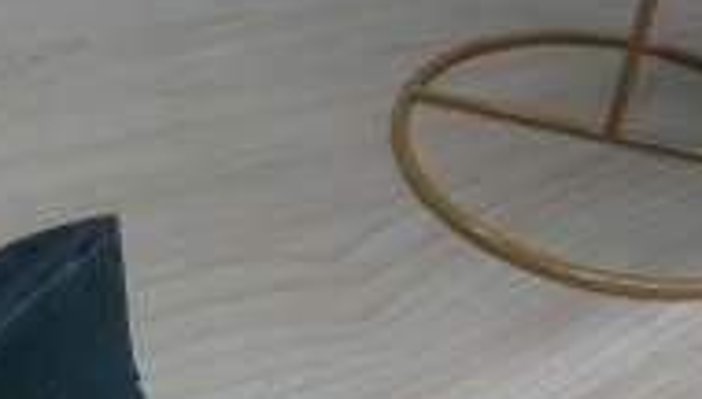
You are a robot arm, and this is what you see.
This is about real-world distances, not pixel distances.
Compute the norm of the vector from the spot at (522, 367) to the spot at (256, 9).
Answer: about 22.6 cm
Compute the norm of the vector from the spot at (286, 367) to the spot at (153, 53).
Answer: about 17.8 cm
Compute the norm of the vector from the spot at (260, 197) to the spot at (356, 101).
Answer: about 6.8 cm
is the camera less than 50 cm away from the spot at (193, 31)
Answer yes or no.
Answer: yes
What's the depth of the spot at (286, 367) in this frame?
Answer: about 20.8 cm
Are the camera and the spot at (153, 53) more than 50 cm apart? Answer yes or no.
Answer: no
distance camera the spot at (256, 9)
Answer: about 37.1 cm
